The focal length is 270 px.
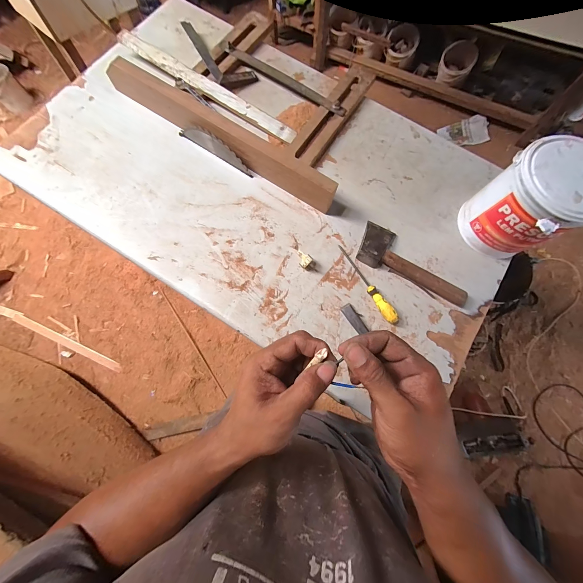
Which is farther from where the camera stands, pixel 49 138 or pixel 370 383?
pixel 49 138

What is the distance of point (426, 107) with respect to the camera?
1617 millimetres

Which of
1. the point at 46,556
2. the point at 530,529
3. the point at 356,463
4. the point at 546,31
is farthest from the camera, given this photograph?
the point at 546,31

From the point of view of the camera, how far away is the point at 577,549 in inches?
39.48

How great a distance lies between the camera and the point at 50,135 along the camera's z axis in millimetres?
640

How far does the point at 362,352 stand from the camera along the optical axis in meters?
0.231

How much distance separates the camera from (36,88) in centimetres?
160.8

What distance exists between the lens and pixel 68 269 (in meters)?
1.347

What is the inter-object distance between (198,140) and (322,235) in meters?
0.394

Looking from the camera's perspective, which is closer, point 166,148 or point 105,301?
point 166,148

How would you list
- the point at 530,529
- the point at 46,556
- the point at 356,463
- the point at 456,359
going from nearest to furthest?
the point at 46,556
the point at 356,463
the point at 456,359
the point at 530,529

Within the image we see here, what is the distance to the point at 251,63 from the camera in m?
0.706

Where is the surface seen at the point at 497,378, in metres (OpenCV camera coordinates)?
(0.970, 0.408, 1.258)

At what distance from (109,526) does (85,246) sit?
150.5cm

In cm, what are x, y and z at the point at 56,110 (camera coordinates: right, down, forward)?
(-57.6, -44.3, 65.3)

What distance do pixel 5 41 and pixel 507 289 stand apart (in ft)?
9.428

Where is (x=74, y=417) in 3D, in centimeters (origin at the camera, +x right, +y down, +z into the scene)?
(-79.7, 46.3, 97.9)

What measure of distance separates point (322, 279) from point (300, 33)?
1.914 meters

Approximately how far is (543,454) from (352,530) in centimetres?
143.3

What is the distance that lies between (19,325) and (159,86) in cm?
133.4

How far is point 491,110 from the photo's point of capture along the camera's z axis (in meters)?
1.464

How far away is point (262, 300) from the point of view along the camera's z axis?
0.602 m

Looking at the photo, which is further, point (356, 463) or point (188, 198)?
point (188, 198)
